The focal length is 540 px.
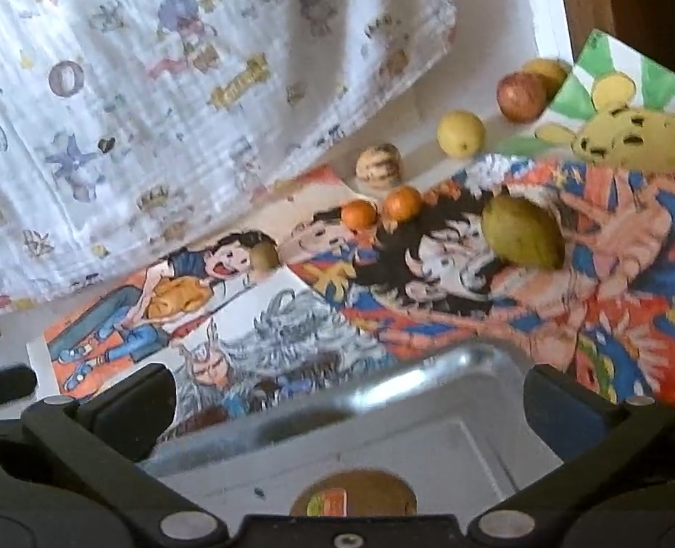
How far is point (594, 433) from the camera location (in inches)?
3.64

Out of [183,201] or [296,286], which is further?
[183,201]

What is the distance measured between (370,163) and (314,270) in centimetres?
15.6

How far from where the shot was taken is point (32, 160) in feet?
1.51

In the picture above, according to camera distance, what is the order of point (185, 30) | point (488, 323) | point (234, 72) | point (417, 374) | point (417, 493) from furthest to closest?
point (234, 72), point (185, 30), point (488, 323), point (417, 374), point (417, 493)

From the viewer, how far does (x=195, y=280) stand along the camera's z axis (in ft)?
1.83

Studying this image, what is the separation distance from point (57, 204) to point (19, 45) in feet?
0.53

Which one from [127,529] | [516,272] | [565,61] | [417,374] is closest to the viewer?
[127,529]

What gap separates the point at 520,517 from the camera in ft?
0.19

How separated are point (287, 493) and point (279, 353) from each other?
134mm

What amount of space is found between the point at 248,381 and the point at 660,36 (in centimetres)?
69.9

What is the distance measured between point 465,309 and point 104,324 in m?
0.36

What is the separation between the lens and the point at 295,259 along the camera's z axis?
1.770 feet

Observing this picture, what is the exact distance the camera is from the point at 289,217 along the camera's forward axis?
60.4 cm

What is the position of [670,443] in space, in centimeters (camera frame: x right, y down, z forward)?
(5.5, 2.9, 7.5)

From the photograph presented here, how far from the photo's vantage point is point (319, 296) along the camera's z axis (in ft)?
1.52

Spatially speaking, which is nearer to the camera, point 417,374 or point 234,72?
point 417,374

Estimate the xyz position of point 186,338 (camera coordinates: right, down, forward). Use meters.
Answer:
(-0.136, 0.060, 0.476)

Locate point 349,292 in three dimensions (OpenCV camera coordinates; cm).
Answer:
(1.0, 1.6, 46.4)

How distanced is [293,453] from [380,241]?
24.7cm

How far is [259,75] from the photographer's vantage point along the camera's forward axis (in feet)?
1.71

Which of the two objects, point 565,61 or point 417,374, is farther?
point 565,61

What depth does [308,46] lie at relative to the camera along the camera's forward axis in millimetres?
545
